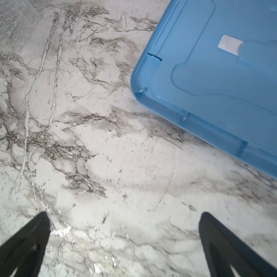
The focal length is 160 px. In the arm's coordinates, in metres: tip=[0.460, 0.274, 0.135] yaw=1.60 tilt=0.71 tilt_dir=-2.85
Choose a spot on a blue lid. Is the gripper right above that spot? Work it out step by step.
Blue lid: at (257, 84)
Going straight down, the gripper lands at: (142, 192)
Offset right in the picture ≈ 0.146 m
Offset up in the picture ≈ 0.123 m
Picture right, in the arm's axes = (cos(yaw), sin(yaw)) = (cos(1.60), sin(1.60)) = (-0.029, 1.000)
Picture up, in the arm's axes = (-sin(yaw), cos(yaw)) = (-1.000, -0.029)
Move = offset right × picture right + offset up × picture up = 0.146 × (-0.029, 1.000) + 0.123 × (-1.000, -0.029) = (-0.127, 0.142) m
Goal = tip + move = (0.460, 0.274) + (-0.127, 0.142) = (0.333, 0.416) m
Distance to move = √((-0.127)² + 0.142²) = 0.191 m
Lined up (within 0.02 m)? 0.191 ≥ 0.02, so no
